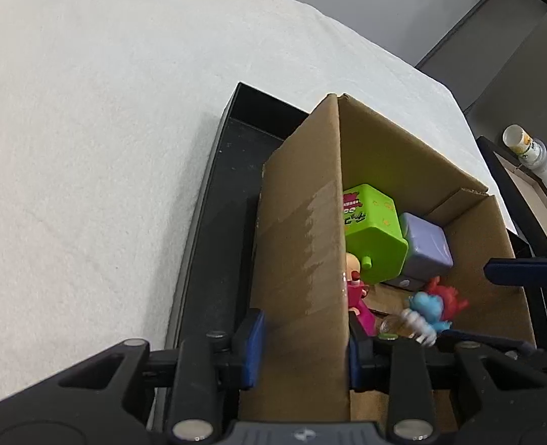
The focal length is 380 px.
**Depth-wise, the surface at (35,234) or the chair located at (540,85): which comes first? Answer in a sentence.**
Between the surface at (35,234) and the chair located at (540,85), the lens is nearest to the surface at (35,234).

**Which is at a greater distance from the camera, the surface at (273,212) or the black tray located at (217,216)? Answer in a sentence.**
When the surface at (273,212) and the black tray located at (217,216) are compared by camera distance, the farther is the black tray located at (217,216).

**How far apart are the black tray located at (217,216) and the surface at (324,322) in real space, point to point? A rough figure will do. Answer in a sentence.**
A string stretched from the black tray located at (217,216) to the surface at (324,322) would measure 140 mm.

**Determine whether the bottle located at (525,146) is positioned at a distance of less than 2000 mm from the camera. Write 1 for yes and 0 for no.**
1

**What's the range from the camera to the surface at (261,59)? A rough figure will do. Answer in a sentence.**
In this image, the depth of the surface at (261,59) is roughly 406 mm.

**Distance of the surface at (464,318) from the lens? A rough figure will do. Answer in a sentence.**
In this image, the depth of the surface at (464,318) is roughly 239 mm.

